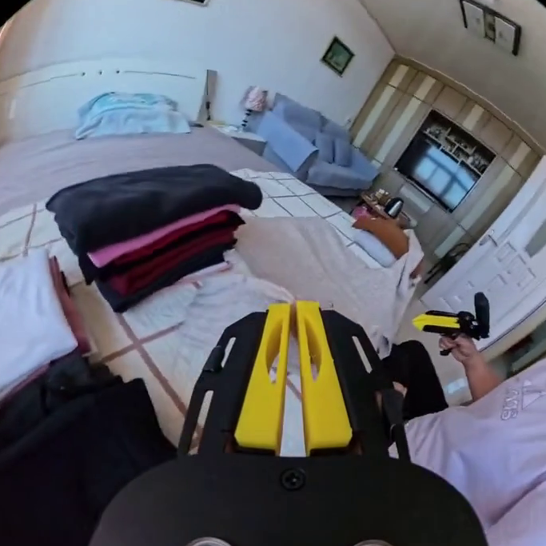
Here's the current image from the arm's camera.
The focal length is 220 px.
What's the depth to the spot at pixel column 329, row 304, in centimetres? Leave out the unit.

67.6

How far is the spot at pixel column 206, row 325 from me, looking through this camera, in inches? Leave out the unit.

19.0

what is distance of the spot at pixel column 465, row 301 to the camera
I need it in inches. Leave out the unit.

78.6

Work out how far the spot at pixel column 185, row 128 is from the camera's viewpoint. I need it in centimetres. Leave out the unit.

160.4

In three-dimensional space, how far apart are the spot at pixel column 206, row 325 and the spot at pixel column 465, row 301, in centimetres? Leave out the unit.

281.6

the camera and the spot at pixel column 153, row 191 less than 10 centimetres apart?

no

